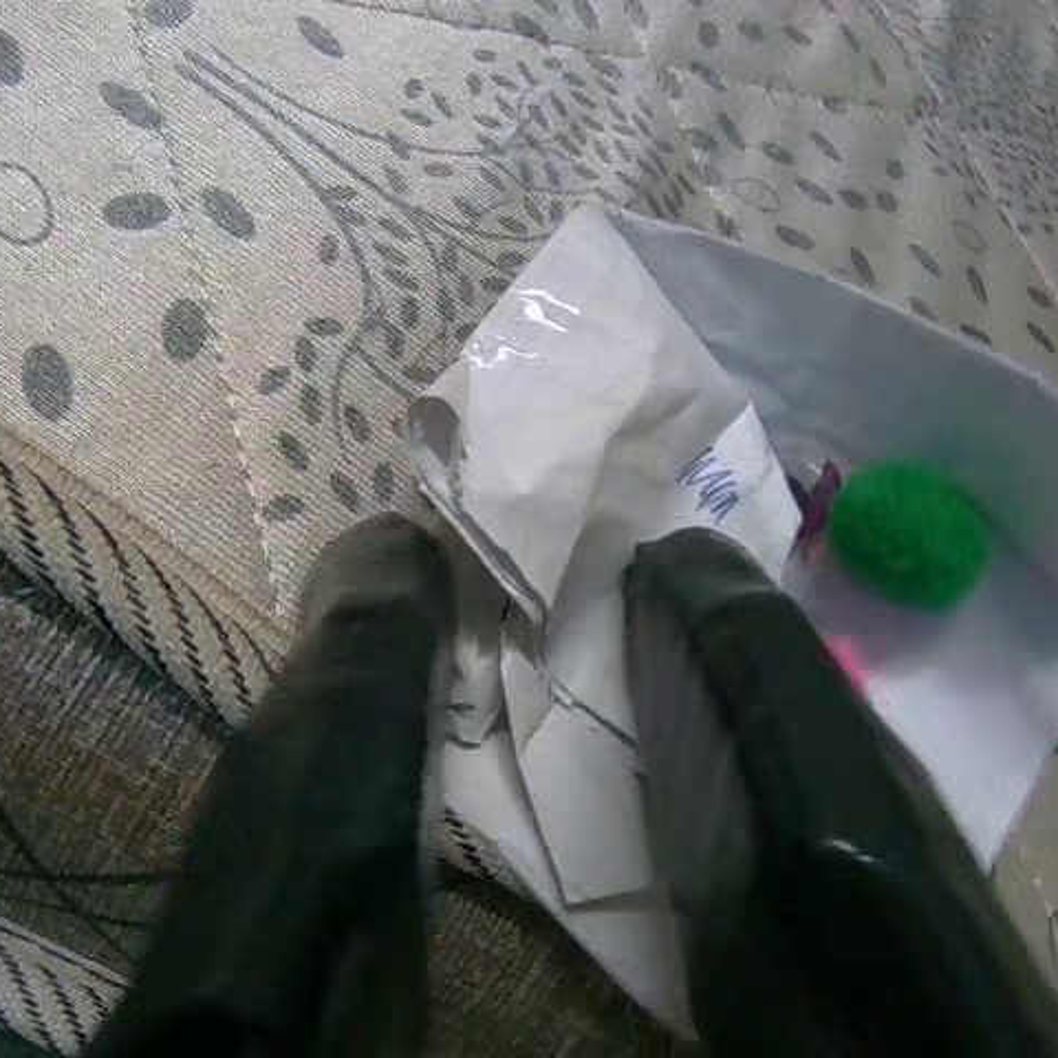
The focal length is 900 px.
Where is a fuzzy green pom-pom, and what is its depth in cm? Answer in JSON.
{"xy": [909, 534], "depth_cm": 10.4}
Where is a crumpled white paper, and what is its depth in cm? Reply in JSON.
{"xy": [640, 510], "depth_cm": 11.4}
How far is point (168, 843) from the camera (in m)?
0.09
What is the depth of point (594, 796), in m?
0.10
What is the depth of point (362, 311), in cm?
11.4
